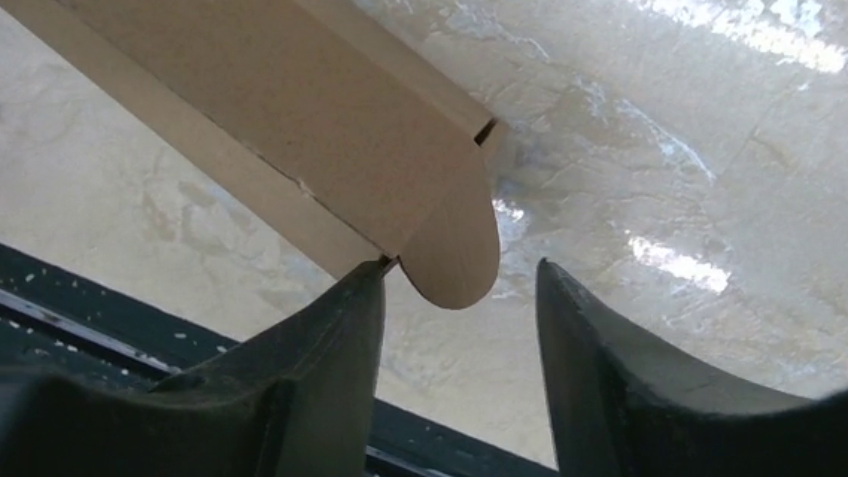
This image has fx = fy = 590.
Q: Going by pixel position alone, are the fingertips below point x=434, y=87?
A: Yes
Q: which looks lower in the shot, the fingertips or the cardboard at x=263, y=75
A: The fingertips
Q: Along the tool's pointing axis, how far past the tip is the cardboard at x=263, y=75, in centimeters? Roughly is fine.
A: 4cm
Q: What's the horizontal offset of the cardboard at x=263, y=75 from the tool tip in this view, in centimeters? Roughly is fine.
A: Left 5cm
